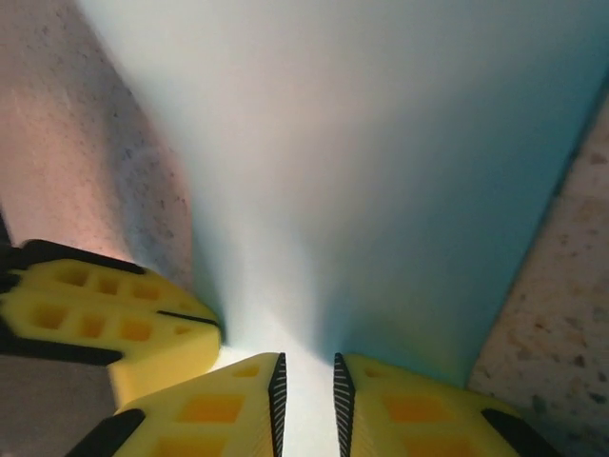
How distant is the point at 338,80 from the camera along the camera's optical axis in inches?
2.78

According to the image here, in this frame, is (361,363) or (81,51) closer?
(361,363)

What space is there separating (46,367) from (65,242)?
0.772ft

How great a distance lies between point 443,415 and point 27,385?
9.8 centimetres

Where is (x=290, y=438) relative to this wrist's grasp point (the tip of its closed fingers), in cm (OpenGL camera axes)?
(-0.6, -3.4, -3.0)

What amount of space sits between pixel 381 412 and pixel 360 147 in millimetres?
47

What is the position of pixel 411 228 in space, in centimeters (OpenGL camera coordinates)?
(1.9, 0.1, -6.9)

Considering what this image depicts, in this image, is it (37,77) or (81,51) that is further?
(37,77)

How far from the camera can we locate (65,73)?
0.178 m

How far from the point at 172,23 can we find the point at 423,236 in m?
0.091

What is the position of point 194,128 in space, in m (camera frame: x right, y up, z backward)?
(-0.033, 0.031, -0.111)

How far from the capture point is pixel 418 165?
0.064 m

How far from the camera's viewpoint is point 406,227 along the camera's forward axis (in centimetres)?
6.9

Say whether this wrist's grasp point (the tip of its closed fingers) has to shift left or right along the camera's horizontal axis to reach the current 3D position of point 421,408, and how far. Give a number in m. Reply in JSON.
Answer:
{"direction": "right", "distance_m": 0.019}

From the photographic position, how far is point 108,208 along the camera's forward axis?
18.8 centimetres

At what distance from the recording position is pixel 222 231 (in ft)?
0.381

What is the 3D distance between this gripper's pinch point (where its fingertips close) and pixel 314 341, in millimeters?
8

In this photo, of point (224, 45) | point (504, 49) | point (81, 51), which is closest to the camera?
point (504, 49)

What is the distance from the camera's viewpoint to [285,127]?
0.275 ft

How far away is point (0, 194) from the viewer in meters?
0.492

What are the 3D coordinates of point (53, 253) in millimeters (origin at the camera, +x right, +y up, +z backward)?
(-86, -7, -125)

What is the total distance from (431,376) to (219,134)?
8.0cm

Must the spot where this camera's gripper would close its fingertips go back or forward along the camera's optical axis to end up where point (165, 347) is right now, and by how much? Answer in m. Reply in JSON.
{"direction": "forward", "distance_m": 0.017}

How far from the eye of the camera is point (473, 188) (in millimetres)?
59

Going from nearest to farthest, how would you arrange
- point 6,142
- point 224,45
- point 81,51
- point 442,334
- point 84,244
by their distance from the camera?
point 442,334, point 224,45, point 81,51, point 84,244, point 6,142

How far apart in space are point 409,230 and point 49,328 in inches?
4.09

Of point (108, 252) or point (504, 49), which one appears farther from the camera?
point (108, 252)
